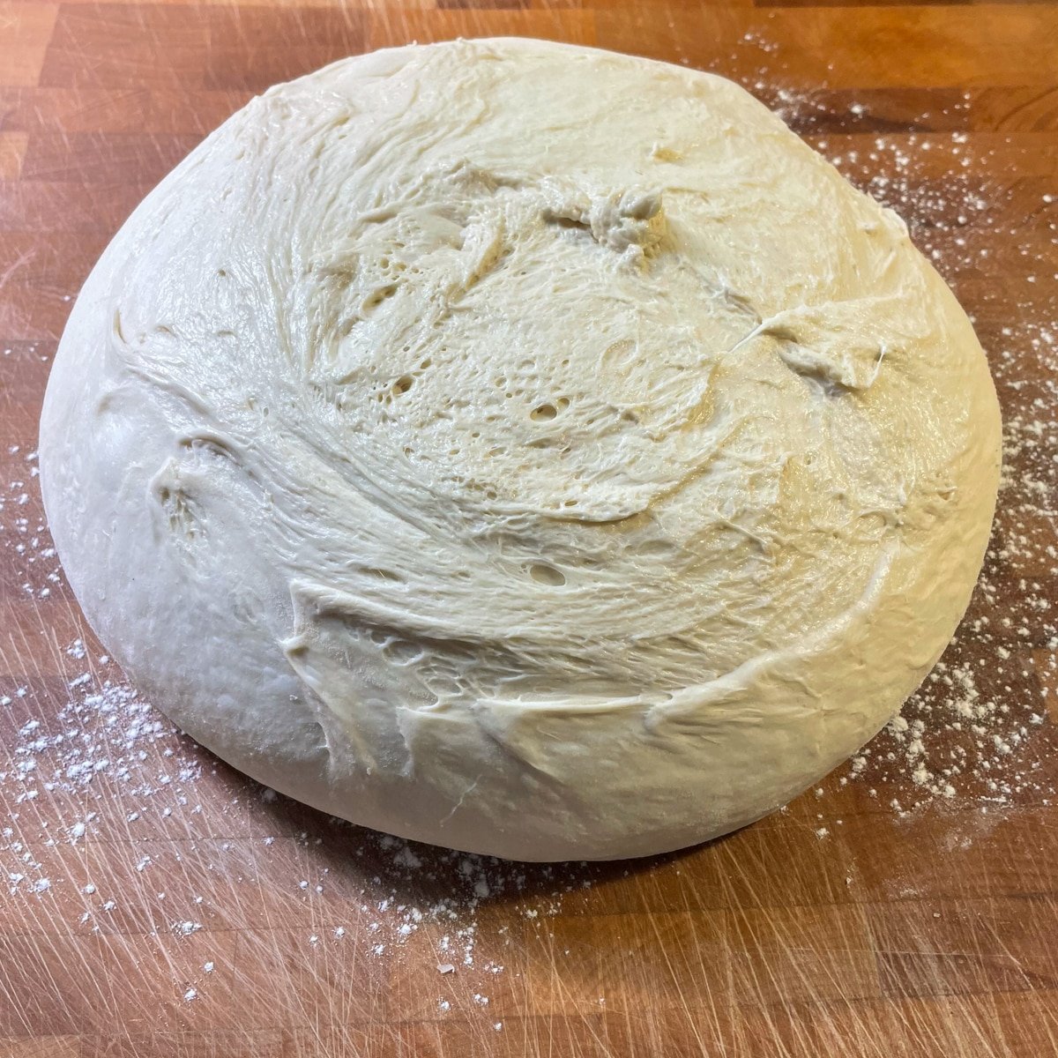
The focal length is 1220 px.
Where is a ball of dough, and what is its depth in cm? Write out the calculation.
Pixel: (522, 454)
Endpoints: (48, 395), (988, 513)
Size in pixels = √((988 - 48)² + (513 - 395)²) = 947 px
Actual size ≈ 29.0 cm
Distance = focal length × actual size / size in pixels = 1220 × 29.0 / 947 = 37.4 cm
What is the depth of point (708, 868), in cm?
41.6
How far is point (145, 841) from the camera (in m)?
0.419
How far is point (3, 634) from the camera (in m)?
0.448
